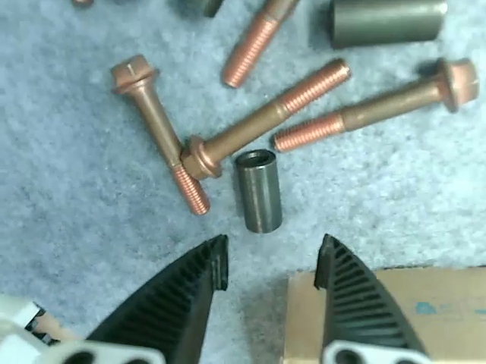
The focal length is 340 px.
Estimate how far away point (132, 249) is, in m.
0.189
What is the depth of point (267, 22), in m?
0.119
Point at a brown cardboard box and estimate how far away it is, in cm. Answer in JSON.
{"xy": [446, 327], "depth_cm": 13.9}
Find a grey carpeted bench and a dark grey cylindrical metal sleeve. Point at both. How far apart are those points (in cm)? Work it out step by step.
Grey carpeted bench: pixel (90, 249), depth ≈ 19.2 cm
Dark grey cylindrical metal sleeve: pixel (258, 189), depth ≈ 14.4 cm
Difference across the image ≈ 9.9 cm
Depth difference = 19.2 - 14.4 = 4.8 cm
Distance = √(difference across the image² + depth difference²) = √(9.9² + 4.8²) = 11.0 cm
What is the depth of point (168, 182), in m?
0.165
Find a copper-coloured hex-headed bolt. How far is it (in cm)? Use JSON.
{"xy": [266, 118], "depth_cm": 13.5}
